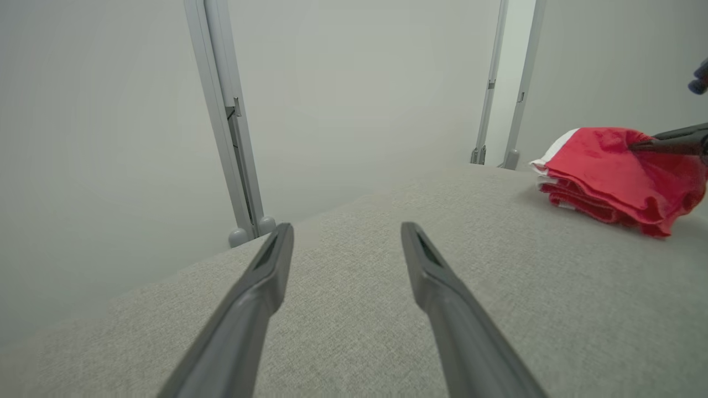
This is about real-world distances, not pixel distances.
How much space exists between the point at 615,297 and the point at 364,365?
0.212 meters

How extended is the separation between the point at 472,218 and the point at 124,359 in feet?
1.158

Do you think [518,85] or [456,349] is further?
[518,85]

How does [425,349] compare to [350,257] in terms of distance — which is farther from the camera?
[350,257]

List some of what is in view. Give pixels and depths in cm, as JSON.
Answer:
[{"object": "garment", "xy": [614, 176], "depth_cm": 32.3}]

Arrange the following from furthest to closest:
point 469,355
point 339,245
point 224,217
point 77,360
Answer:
point 224,217 > point 339,245 > point 77,360 > point 469,355

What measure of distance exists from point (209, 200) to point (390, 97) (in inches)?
21.50

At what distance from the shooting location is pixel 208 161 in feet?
1.665

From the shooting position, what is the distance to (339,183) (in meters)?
0.755

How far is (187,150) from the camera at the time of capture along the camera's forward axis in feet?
1.569

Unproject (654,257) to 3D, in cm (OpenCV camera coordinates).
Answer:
(30.4, 4.5, 25.8)

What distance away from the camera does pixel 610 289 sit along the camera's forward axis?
0.217 metres

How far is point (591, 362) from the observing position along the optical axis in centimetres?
16.3

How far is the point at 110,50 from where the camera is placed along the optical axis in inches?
14.43

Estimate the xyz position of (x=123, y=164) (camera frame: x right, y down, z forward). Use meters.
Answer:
(-0.370, -0.078, 0.422)

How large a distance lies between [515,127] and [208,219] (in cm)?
109.1

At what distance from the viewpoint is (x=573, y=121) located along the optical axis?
2.866 feet

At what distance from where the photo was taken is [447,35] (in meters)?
0.823
